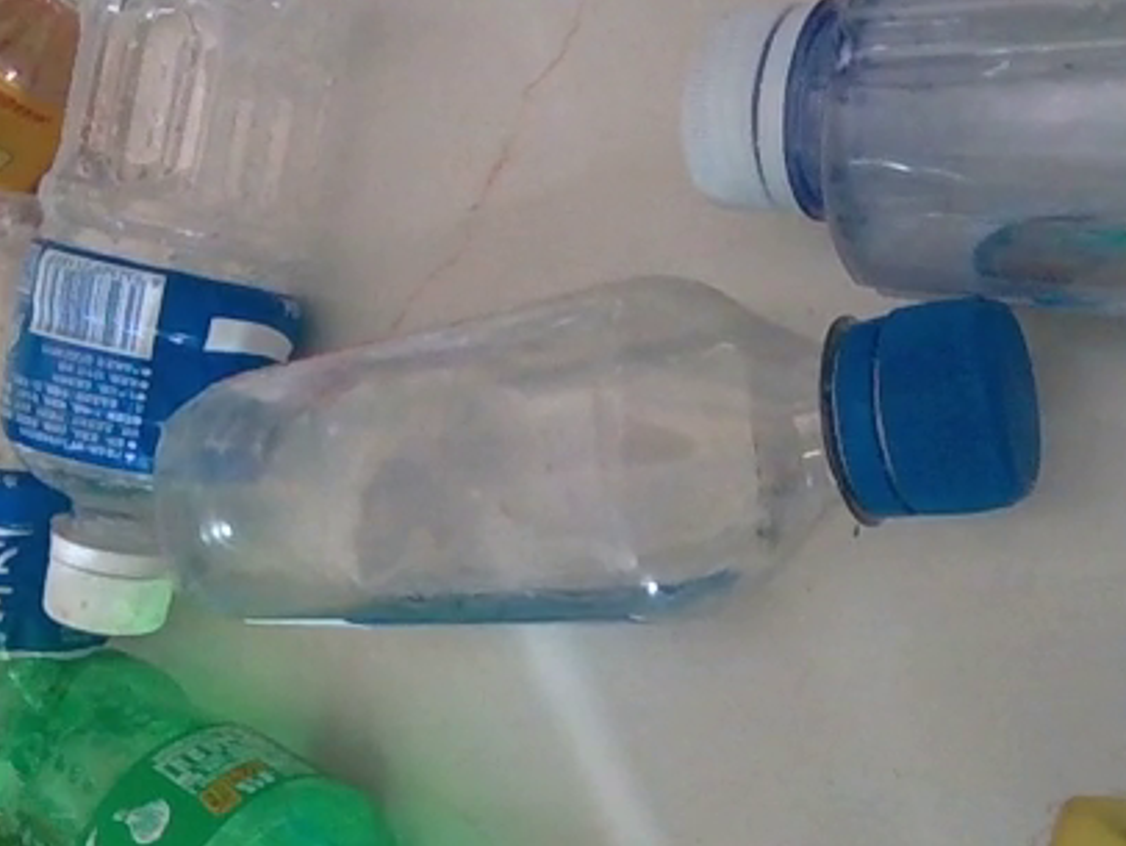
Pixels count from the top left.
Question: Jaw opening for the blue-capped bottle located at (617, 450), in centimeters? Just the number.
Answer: 5.1

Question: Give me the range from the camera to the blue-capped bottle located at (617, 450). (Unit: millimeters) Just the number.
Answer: 163

